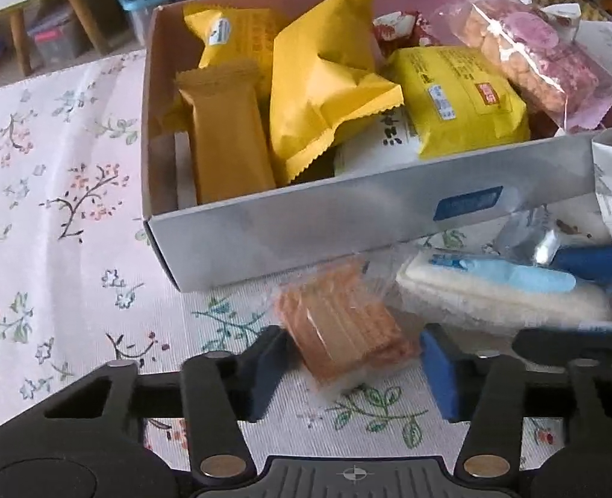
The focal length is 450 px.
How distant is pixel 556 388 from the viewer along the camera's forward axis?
0.08 m

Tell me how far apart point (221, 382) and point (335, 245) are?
96mm

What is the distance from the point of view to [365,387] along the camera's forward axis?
0.505 ft

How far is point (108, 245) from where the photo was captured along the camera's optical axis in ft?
0.66

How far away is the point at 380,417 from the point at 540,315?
66mm

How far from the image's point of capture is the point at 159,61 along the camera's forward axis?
0.23 m

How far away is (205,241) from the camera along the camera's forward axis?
15.7 centimetres

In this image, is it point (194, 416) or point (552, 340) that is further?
point (552, 340)

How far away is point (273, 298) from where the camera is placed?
0.18 m

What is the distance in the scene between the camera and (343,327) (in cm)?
14.5

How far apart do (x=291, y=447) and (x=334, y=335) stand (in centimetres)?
4.3

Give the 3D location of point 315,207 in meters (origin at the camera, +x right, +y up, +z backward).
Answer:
(0.003, 0.014, -0.158)

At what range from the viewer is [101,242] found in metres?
0.20

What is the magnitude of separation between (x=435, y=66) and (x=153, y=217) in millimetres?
144

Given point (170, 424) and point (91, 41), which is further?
point (91, 41)

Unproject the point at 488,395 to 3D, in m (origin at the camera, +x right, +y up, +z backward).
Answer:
(0.035, -0.029, -0.080)

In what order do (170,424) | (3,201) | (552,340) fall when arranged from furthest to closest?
(3,201) > (170,424) > (552,340)
